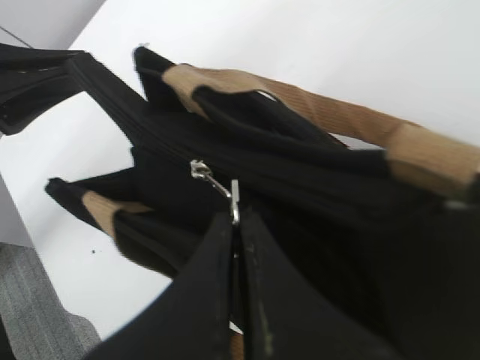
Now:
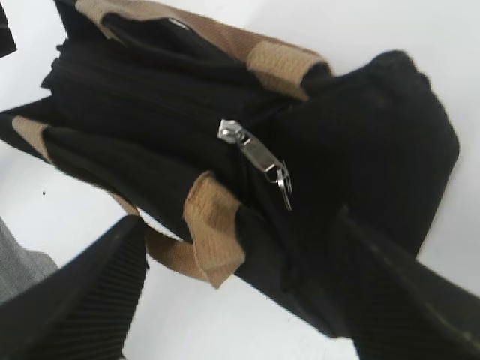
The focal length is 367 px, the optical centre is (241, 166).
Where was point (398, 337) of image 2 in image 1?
on the gripper
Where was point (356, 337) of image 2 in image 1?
on the gripper
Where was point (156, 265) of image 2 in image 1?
hidden
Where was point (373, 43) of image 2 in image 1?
[456, 98]
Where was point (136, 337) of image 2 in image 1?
out of view
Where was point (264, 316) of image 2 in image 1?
out of view
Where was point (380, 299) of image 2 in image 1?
on the gripper
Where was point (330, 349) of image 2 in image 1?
out of view
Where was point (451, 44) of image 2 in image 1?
out of view
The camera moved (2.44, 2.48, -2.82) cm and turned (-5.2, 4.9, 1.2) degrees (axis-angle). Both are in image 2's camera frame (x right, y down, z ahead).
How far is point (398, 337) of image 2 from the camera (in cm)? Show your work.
Same point in image 1: it moves with the camera, so can't triangulate
Depth ≈ 7.6 cm
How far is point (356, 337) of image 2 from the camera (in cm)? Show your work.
Same point in image 1: it moves with the camera, so can't triangulate
Depth ≈ 10.1 cm
